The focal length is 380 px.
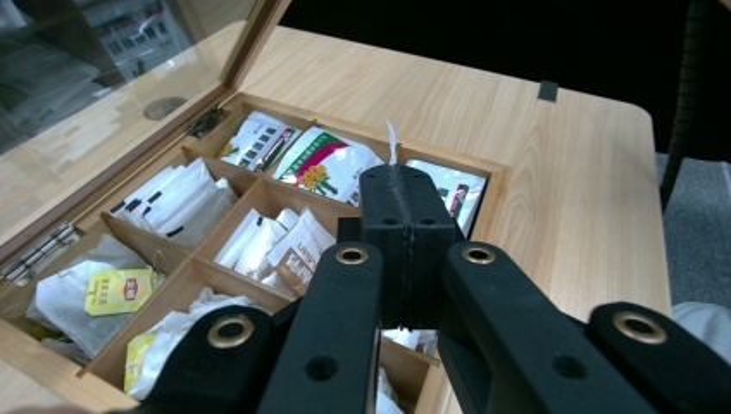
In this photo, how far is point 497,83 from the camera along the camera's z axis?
0.479 metres

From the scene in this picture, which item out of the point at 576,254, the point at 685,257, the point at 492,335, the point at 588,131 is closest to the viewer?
the point at 492,335

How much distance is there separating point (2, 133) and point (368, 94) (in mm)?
348

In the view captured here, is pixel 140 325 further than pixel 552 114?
No

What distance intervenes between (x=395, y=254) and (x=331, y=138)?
20.3 centimetres

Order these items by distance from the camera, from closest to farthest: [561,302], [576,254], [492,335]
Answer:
1. [492,335]
2. [561,302]
3. [576,254]

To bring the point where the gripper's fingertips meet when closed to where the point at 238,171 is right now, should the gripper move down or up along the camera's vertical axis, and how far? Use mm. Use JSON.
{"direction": "up", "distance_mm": 26}

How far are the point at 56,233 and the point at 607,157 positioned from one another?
46.3 centimetres

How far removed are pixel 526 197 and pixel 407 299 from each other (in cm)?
29.1

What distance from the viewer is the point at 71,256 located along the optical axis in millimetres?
209

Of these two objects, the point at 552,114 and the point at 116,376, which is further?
the point at 552,114

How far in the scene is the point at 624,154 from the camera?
388 millimetres

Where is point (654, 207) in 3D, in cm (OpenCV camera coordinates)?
(26.2, 0.0, 33.6)

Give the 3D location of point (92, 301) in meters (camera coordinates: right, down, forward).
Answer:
(-0.142, 0.049, 0.193)

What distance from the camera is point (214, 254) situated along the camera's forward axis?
0.219 m

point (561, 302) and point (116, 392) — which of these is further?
point (561, 302)

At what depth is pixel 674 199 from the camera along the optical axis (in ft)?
4.156

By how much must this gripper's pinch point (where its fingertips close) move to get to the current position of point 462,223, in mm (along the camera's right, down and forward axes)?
(54, 9, 134)

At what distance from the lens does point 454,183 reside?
0.258m

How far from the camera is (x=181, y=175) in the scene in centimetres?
25.0

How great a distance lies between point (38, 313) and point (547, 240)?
337 mm

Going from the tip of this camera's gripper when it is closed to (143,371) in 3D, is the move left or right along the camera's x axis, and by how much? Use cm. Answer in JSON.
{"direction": "left", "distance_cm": 11.2}

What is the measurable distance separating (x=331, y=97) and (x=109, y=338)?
0.341 meters

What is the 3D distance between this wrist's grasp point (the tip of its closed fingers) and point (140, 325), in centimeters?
15.2

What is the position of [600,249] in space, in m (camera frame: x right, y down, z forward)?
(0.192, 0.034, 0.303)

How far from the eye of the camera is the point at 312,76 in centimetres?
48.0

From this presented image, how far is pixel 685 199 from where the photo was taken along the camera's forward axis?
1.267 meters
